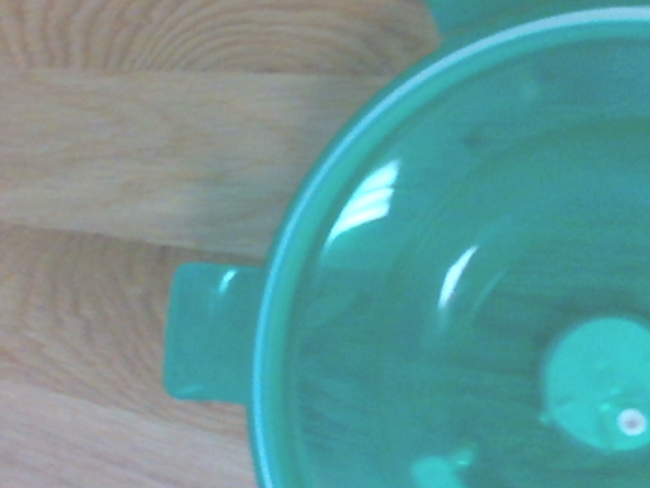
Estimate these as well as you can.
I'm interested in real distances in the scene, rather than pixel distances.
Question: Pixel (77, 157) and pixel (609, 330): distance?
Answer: Best guess: 172mm.

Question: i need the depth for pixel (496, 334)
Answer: Around 270mm.

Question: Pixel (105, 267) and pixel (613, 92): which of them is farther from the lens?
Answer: Pixel (105, 267) is farther.

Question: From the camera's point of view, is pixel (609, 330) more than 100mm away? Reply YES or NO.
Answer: YES

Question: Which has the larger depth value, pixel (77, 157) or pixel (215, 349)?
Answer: Probably pixel (77, 157).

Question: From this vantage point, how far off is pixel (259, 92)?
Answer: Looks like 311mm.

